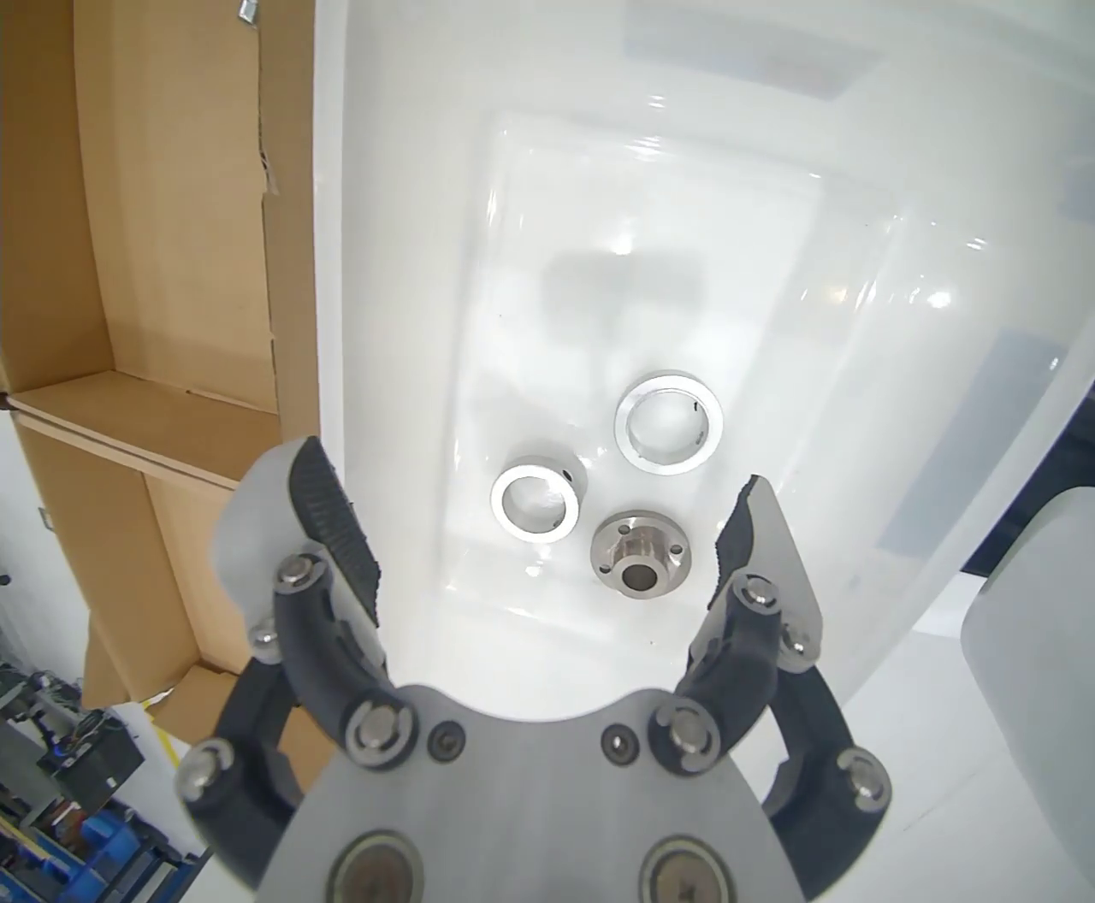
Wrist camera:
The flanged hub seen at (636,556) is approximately 5cm in width.
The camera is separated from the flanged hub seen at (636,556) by 21cm.
